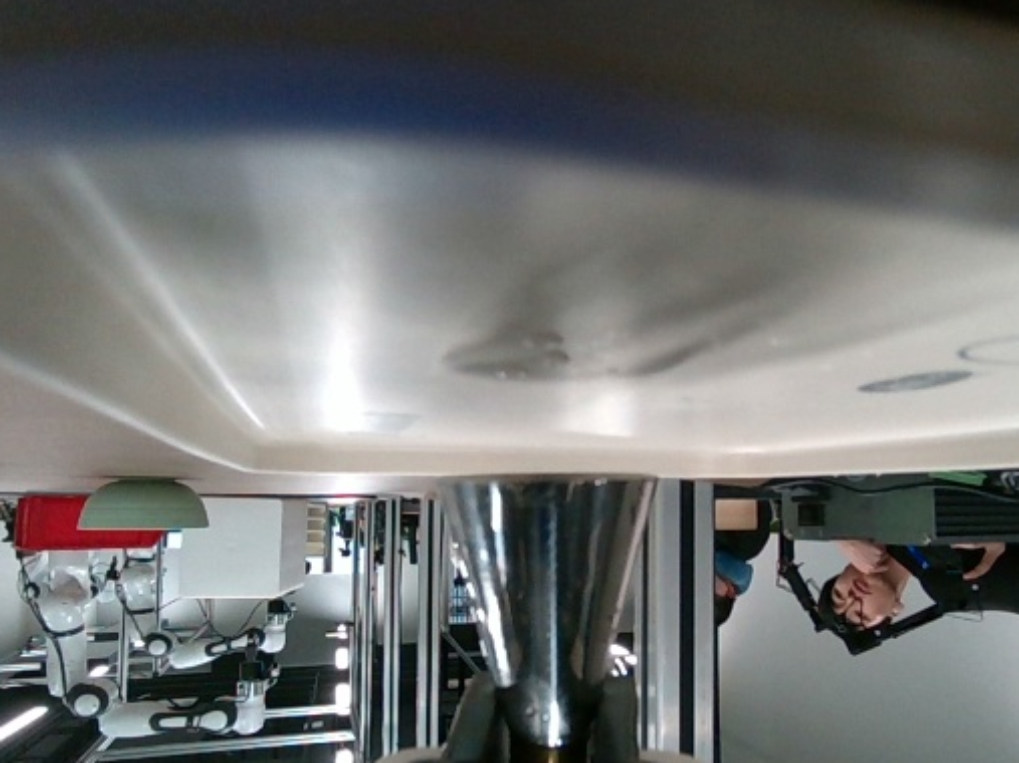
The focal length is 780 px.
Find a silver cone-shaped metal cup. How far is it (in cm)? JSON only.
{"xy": [549, 545], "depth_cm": 12.9}
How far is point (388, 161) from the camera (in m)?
0.060
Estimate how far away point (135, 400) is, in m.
0.145
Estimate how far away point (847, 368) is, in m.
0.143
